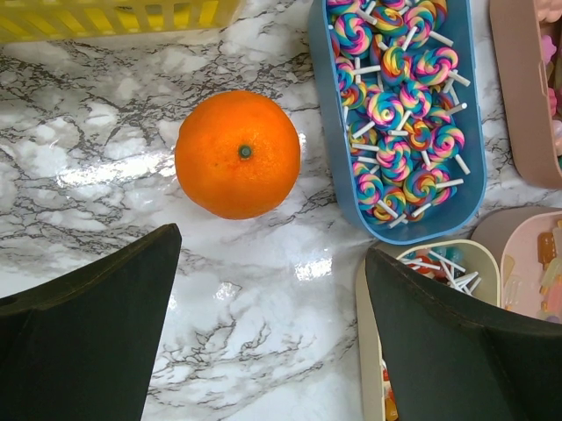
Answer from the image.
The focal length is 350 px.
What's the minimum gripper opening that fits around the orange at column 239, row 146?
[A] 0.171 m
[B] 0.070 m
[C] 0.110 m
[B]
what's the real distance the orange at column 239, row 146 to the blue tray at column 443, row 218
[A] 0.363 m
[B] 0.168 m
[B]
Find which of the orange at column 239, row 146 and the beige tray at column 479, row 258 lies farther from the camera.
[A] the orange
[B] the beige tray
[B]
